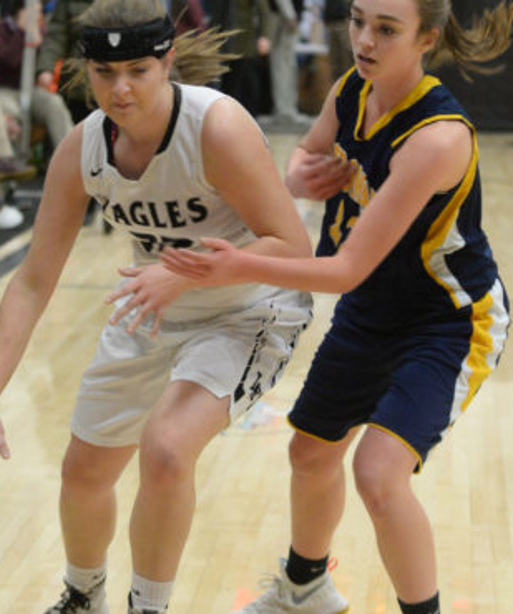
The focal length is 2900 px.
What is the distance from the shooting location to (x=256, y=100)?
27147 mm

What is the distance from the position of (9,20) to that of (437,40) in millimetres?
15414

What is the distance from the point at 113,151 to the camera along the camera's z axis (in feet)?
21.6

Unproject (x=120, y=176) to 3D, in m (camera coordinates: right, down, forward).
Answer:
(-0.31, -0.29, 6.53)

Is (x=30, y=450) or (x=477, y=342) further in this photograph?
(x=30, y=450)

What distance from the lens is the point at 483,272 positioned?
262 inches

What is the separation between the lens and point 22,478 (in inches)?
384

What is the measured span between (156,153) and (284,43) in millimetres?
24547

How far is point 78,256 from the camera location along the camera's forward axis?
17.5 metres

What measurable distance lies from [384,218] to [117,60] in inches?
26.1

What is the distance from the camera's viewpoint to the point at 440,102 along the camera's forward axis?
643 centimetres

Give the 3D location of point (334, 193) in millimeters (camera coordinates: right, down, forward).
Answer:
(186, -271, 6930)

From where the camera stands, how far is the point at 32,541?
8622mm

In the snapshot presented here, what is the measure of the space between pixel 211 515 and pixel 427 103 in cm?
306

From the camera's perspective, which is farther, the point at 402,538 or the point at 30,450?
the point at 30,450

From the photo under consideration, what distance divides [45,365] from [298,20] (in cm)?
1883

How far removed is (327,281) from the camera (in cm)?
615

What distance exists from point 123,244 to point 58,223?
11.5 metres

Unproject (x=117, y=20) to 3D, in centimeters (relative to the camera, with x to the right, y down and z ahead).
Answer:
(-30, -61, 617)

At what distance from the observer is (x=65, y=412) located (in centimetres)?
1130

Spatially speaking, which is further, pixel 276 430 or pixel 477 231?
pixel 276 430
